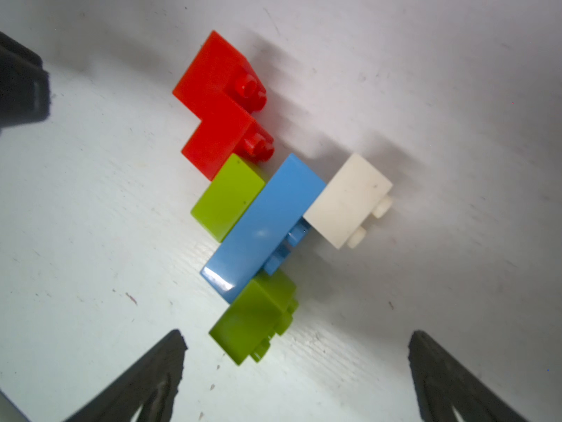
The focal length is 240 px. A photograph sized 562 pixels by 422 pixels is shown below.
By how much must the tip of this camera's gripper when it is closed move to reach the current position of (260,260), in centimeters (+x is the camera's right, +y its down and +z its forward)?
(-1.3, -3.0, 0.7)

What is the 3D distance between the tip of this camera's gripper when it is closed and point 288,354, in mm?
43

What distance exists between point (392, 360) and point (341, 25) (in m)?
0.16

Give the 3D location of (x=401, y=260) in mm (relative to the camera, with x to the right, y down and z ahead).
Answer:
(60, 23, 115)

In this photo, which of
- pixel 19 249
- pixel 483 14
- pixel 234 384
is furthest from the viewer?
pixel 19 249

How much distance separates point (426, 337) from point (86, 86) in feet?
0.70

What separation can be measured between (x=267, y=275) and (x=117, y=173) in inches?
4.34

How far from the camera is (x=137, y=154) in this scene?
0.14 meters

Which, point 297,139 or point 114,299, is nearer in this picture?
point 297,139

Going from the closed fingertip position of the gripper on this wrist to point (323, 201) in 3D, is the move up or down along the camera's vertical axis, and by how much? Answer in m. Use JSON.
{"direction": "up", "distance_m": 0.054}

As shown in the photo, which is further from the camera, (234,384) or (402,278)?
(234,384)

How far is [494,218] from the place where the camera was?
0.347ft

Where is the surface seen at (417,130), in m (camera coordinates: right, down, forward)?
(0.066, -0.036, 0.111)

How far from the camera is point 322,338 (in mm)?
126

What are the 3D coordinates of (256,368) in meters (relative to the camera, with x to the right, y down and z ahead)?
(-0.013, 0.083, 0.135)

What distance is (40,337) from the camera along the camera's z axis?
166 mm

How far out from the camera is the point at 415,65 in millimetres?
110

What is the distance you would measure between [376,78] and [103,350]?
0.22 metres

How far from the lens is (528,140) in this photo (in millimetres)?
102

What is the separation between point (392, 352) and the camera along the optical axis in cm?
11.9

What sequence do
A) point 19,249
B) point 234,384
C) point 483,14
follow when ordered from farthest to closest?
1. point 19,249
2. point 234,384
3. point 483,14

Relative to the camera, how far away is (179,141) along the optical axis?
137 mm

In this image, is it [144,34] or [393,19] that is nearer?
[393,19]

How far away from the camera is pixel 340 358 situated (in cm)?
12.5

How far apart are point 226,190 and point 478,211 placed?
0.384ft

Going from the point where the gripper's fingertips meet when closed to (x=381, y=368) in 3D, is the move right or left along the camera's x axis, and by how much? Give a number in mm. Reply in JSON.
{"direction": "right", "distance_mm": 48}

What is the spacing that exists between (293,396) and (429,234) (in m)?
0.11
